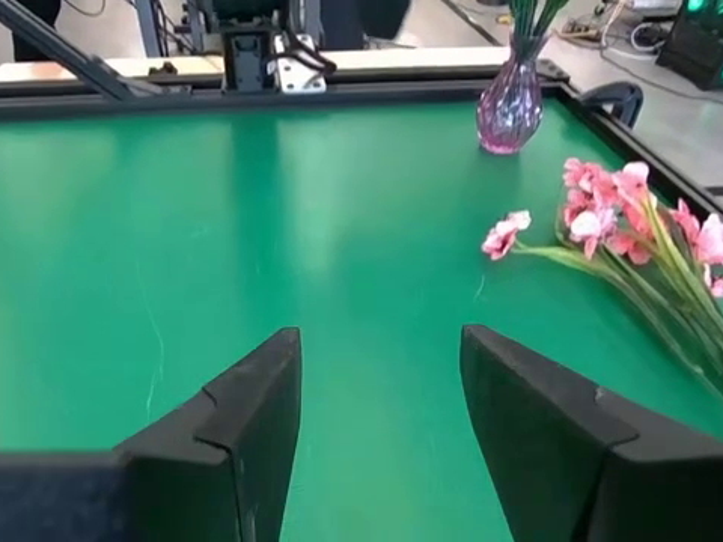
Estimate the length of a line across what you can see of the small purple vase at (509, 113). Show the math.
Physical size ≈ 10.7 cm
Edge pixels: (507, 155), (514, 36)
Apparent size = √((514 - 507)² + (155 - 36)²) = 119 px
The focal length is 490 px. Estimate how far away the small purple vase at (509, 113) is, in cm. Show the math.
Distance = focal length · physical size / apparent size = 490 · 10.7 / 119 = 44.1 cm
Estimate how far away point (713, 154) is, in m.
2.130
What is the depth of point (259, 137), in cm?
51.0
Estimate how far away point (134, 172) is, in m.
0.458
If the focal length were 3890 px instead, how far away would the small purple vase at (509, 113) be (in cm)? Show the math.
Distance = focal length · physical size / apparent size = 3890 · 10.7 / 119 = 349.8 cm
